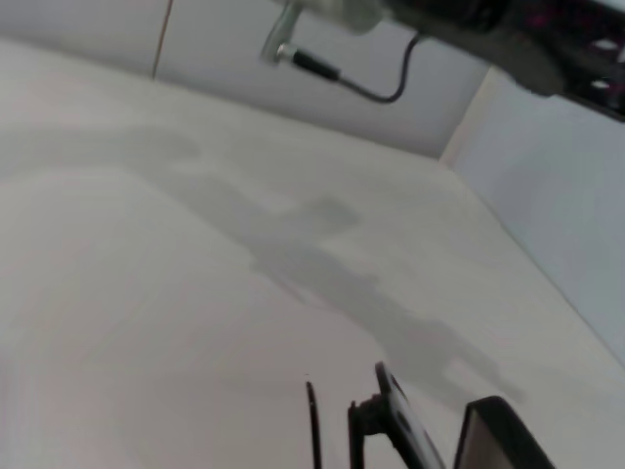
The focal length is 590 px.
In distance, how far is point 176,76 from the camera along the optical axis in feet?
2.013

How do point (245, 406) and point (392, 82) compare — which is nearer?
point (245, 406)

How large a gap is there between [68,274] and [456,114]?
1.707 ft

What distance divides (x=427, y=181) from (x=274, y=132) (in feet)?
0.593

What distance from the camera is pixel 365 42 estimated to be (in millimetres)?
631

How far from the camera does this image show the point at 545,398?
407 mm

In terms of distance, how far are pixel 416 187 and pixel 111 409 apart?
1.445 ft

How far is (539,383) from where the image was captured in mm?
419

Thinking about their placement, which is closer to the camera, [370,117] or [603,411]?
[603,411]

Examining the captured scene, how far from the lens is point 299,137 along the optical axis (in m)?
0.622

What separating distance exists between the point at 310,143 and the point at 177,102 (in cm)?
13.9

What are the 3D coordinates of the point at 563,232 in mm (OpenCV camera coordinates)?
(228, -4, 556)

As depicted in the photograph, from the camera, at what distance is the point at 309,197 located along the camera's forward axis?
1.681 ft

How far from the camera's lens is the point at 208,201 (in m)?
0.441

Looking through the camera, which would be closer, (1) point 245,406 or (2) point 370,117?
(1) point 245,406

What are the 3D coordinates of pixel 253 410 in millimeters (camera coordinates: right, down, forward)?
(-32, 86, 293)

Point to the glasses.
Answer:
(376, 418)

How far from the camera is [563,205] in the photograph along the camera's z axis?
1.834 ft
